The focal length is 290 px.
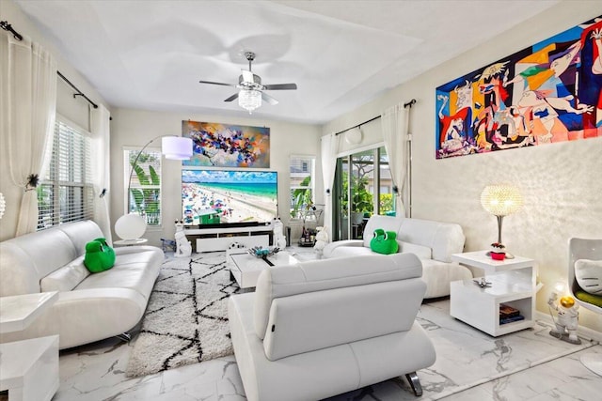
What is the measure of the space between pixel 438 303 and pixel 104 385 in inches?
118

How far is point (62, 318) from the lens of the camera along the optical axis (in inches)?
79.6

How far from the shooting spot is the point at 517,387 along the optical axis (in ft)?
5.68

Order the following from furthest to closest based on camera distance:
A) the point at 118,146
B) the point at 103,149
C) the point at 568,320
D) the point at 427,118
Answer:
the point at 118,146, the point at 103,149, the point at 427,118, the point at 568,320

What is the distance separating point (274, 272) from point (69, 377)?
1.68m

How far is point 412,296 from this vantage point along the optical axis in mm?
1525

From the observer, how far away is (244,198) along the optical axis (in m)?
5.98

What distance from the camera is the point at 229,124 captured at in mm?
6109

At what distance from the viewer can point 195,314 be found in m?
2.75

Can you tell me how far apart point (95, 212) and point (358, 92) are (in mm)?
4616

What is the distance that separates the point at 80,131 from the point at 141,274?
261 cm

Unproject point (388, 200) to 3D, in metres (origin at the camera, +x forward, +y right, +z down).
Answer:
(4.86, 1.48, 0.00)

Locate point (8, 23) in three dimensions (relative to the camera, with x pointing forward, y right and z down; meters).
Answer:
(2.45, -2.51, -1.53)

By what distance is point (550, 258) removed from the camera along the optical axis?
2.59m

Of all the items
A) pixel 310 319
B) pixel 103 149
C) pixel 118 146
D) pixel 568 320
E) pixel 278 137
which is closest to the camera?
pixel 310 319

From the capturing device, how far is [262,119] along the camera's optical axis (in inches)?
248

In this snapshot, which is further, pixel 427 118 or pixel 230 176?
pixel 230 176

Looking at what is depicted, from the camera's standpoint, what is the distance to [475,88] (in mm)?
3240

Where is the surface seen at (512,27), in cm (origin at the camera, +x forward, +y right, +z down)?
(285, 211, -173)

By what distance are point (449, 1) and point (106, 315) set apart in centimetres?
377

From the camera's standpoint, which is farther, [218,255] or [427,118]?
[218,255]

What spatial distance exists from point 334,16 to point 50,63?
2.87 m

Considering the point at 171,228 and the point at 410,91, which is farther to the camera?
the point at 171,228
